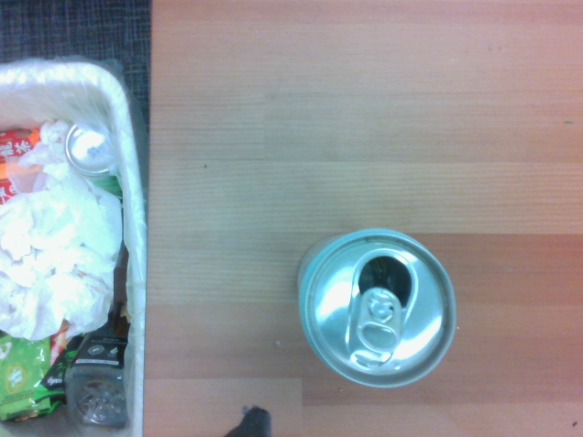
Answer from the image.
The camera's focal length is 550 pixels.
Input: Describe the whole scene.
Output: An opened silver drink can stands on a wooden surface with light and reddish-brown planks. To the left is a lined white bin holding crumpled white material, colourful wrappers, a metal can and a clear plastic item. A dark textured surface shows in the top left corner.
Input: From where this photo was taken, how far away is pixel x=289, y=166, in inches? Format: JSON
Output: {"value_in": 13.4}
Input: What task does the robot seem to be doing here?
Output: It seems to be clearing rubbish from the wooden surface into the bin beside it.
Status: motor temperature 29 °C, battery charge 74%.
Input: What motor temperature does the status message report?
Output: The motor temperature is reported as 29 °C.
